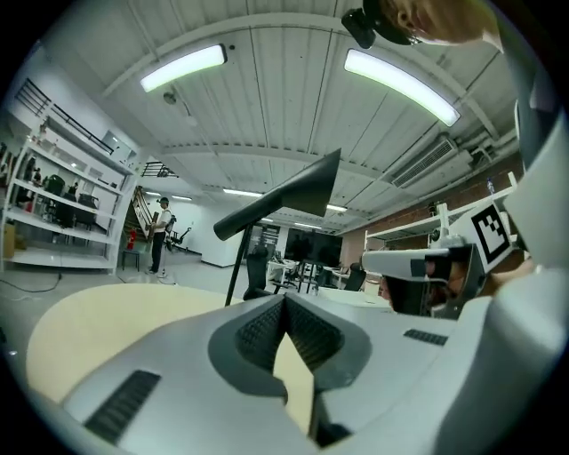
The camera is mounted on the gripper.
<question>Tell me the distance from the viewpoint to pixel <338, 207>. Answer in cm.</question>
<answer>348.0 cm.</answer>
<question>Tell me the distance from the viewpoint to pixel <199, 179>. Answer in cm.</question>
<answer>408.7 cm.</answer>
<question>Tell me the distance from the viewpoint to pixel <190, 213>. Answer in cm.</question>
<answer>524.1 cm.</answer>
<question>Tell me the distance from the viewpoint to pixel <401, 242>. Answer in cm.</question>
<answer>266.6 cm.</answer>
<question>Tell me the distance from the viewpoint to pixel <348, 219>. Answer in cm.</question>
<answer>517.9 cm.</answer>
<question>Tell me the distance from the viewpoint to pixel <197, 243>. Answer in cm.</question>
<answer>513.8 cm.</answer>
